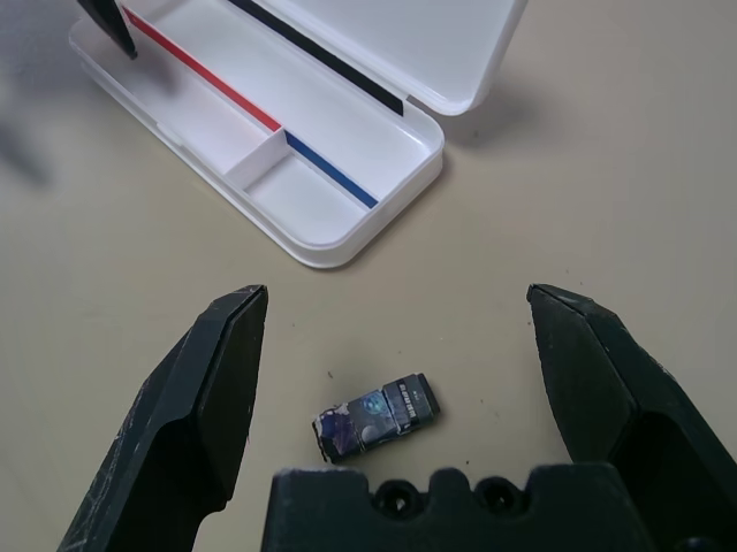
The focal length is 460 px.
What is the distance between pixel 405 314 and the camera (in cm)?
18.1

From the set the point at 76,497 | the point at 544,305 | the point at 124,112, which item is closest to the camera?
the point at 544,305

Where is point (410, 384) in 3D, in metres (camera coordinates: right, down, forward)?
(0.017, 0.037, 0.156)

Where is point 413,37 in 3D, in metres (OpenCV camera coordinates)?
(0.023, -0.104, 0.196)

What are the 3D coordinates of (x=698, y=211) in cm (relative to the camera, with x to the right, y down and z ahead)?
(14.6, -2.8, 19.4)

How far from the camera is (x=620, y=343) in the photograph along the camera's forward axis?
87mm

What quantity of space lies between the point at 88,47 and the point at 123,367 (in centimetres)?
19.0

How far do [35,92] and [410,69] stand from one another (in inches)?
7.91

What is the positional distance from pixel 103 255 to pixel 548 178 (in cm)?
20.1

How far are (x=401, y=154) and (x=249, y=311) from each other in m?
0.126

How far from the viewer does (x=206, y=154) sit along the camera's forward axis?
0.212m

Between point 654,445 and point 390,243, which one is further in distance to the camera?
point 390,243

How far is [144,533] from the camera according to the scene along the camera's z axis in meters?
0.066

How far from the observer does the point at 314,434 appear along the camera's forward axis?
16.4 cm

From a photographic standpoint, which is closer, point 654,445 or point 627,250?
point 654,445

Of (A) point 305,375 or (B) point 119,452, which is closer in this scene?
(B) point 119,452

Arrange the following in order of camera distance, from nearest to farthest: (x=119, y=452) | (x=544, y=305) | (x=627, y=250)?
1. (x=119, y=452)
2. (x=544, y=305)
3. (x=627, y=250)

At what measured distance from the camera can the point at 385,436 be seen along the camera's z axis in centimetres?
14.9

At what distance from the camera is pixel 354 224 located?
19.3 centimetres

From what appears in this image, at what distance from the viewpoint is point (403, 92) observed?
0.211 meters

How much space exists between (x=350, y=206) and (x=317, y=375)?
0.073m

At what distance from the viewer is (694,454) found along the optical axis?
0.068 metres

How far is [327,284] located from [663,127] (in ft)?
0.580
